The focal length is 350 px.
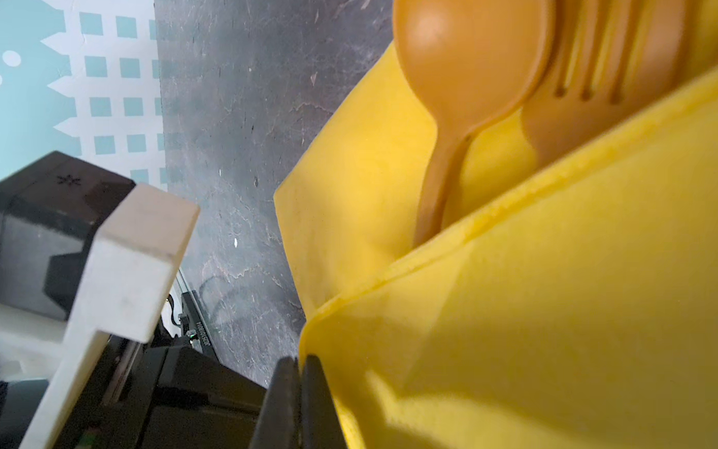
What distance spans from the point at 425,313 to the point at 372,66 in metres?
0.081

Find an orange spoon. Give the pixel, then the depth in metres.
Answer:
(473,20), 0.077 metres

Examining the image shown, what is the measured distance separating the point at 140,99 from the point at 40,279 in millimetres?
590

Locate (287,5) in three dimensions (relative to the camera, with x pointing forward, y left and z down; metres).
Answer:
(0.158, 0.036, -0.102)

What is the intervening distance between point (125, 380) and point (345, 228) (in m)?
0.102

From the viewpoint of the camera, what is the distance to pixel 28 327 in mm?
77

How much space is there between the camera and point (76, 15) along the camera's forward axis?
436mm

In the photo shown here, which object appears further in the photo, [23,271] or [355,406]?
[355,406]

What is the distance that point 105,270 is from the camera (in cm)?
7.6

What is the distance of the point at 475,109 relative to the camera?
0.085 metres

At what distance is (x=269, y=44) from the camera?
180 millimetres

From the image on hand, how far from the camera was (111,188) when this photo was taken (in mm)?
86

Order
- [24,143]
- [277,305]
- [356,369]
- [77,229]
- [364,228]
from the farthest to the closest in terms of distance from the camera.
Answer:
[24,143], [277,305], [364,228], [356,369], [77,229]

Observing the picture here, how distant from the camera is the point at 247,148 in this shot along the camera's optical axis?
0.228 meters

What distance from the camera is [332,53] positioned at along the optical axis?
139 millimetres

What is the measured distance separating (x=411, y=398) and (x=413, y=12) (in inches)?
3.63

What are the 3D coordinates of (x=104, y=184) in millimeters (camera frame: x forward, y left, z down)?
(86, 71, -10)

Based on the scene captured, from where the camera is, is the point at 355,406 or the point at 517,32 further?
the point at 355,406
